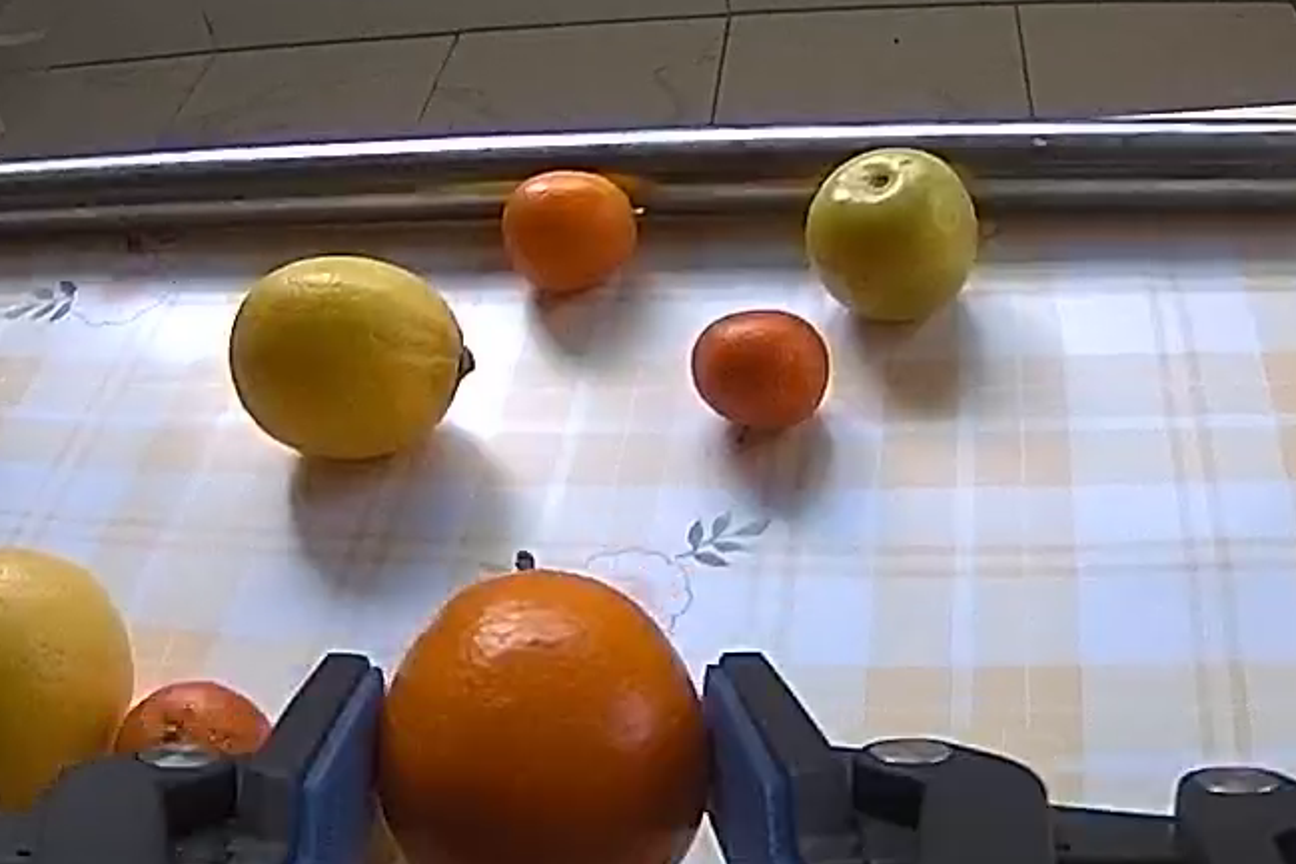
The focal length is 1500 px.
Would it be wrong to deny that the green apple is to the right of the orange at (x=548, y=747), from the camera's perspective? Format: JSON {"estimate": "yes"}
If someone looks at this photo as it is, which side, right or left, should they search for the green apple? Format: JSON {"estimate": "right"}
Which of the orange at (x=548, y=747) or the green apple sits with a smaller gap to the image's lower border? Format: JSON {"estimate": "the orange"}
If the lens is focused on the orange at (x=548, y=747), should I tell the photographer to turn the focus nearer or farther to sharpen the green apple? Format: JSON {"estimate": "farther"}
